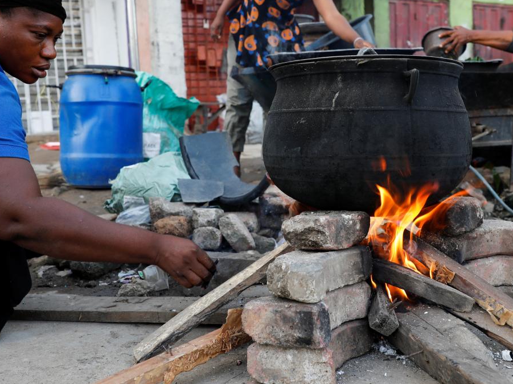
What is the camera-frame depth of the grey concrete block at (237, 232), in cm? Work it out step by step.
Edge pixels: (223, 214), (251, 250)
Physical size parallel to the image plane ~ 23.4 cm
Size in pixels = sqrt((251 - 223)**2 + (250 - 214)**2) = 46 px
Focal length ~ 560 px
Depth = focal length * physical size / size in pixels = 560 * 23.4 / 46 = 284.9 cm
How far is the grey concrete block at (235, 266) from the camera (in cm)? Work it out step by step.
Edge pixels: (208, 254), (260, 254)
Physical size parallel to the image plane ~ 24.5 cm
Size in pixels = 260 - 208 = 52 px
Depth = focal length * physical size / size in pixels = 560 * 24.5 / 52 = 263.8 cm
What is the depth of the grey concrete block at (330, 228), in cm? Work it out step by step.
Edge pixels: (281, 231), (368, 231)
Physical size parallel to the image plane ~ 27.2 cm
Size in pixels = 368 - 281 = 87 px
Depth = focal length * physical size / size in pixels = 560 * 27.2 / 87 = 175.1 cm
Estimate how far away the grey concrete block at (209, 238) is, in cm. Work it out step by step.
Edge pixels: (191, 237), (222, 237)
Physical size parallel to the image plane ~ 16.0 cm
Size in pixels = 222 - 191 = 31 px
Depth = focal length * physical size / size in pixels = 560 * 16.0 / 31 = 289.0 cm
